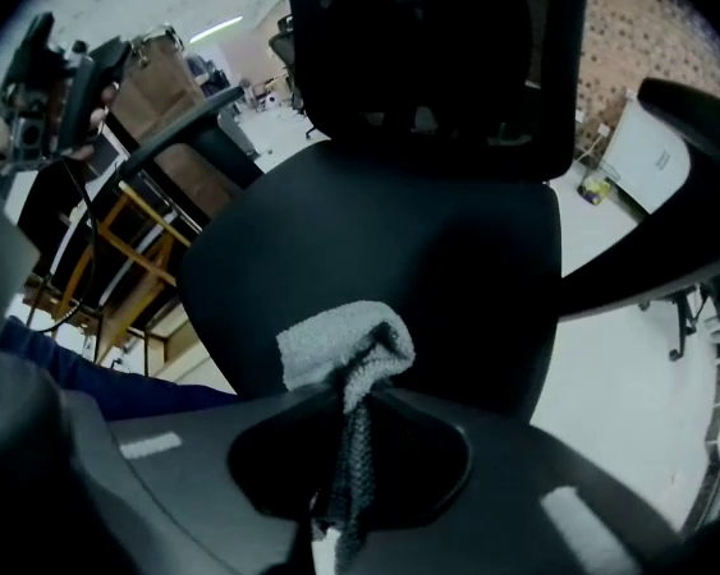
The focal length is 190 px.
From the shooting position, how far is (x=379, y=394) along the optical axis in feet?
0.31

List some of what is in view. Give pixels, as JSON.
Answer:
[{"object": "grey cloth", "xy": [336, 341]}, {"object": "seat", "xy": [434, 239]}]

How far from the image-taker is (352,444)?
0.295 ft

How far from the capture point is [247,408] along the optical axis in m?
0.07

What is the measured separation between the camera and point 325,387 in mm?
90

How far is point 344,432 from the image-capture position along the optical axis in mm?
94
